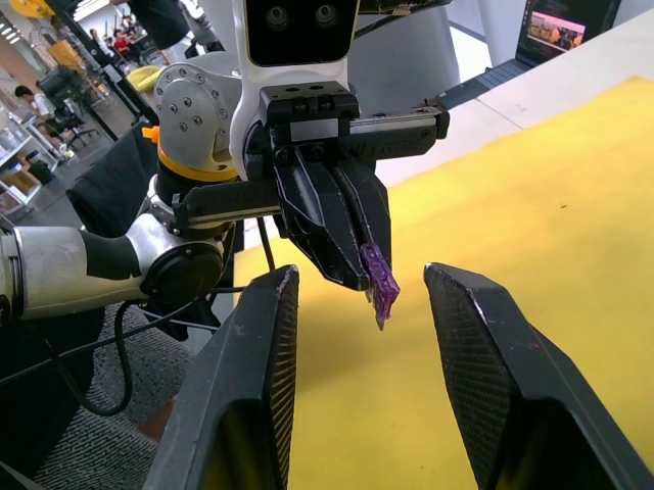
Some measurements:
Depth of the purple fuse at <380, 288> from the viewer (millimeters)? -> 98 mm
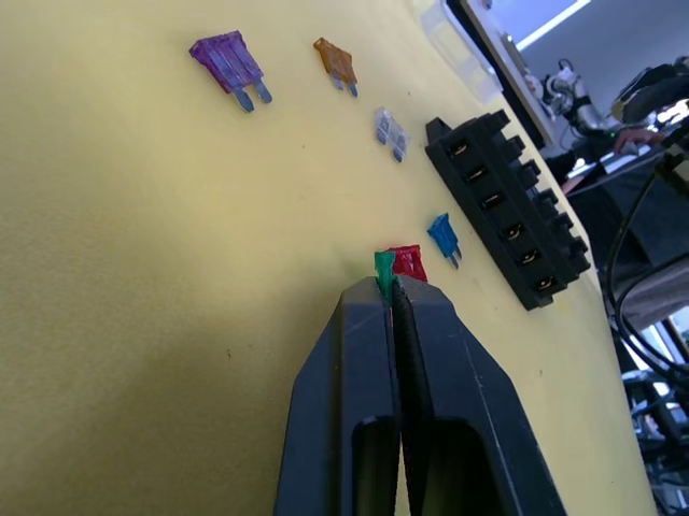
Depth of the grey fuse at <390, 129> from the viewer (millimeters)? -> 200 mm
